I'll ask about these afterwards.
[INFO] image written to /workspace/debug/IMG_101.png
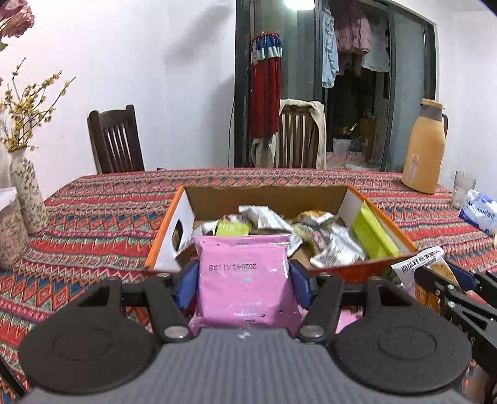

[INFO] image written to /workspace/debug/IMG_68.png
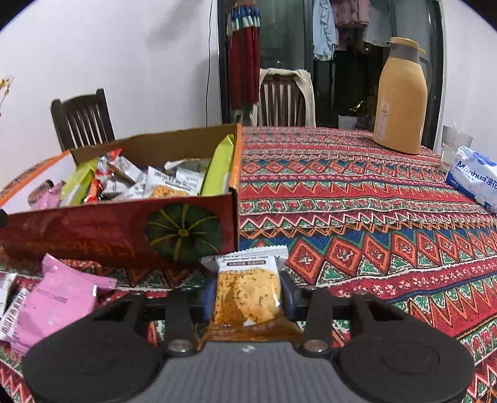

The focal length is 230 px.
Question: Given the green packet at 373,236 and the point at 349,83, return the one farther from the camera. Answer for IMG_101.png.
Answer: the point at 349,83

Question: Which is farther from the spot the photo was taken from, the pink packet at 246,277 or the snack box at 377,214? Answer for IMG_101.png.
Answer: the snack box

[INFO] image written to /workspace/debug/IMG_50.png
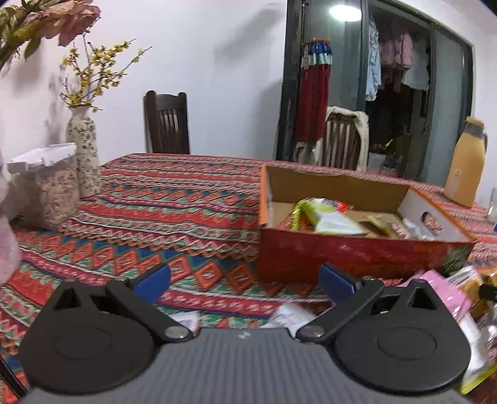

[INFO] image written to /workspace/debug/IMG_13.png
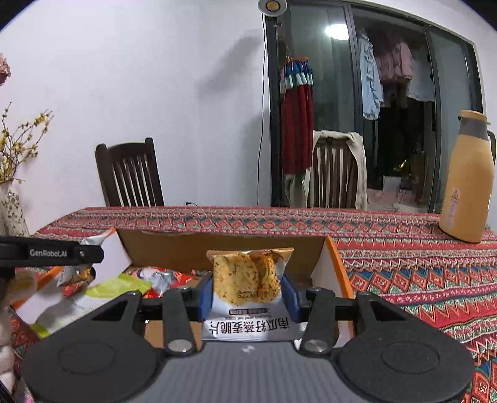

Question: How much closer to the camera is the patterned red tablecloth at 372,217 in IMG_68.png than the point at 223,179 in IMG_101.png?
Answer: 410 millimeters

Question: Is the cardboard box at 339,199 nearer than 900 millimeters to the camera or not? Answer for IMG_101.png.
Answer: yes

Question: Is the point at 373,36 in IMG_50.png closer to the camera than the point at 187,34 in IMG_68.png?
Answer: no

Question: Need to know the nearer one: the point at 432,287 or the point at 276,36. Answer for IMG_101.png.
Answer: the point at 432,287

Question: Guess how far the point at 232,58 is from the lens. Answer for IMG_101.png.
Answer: 1657 millimeters

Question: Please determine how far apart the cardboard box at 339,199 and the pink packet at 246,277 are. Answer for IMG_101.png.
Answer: 371 millimeters

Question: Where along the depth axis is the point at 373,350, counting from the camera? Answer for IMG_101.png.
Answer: 46 millimeters

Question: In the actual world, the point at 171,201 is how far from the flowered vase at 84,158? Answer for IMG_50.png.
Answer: 209 millimeters

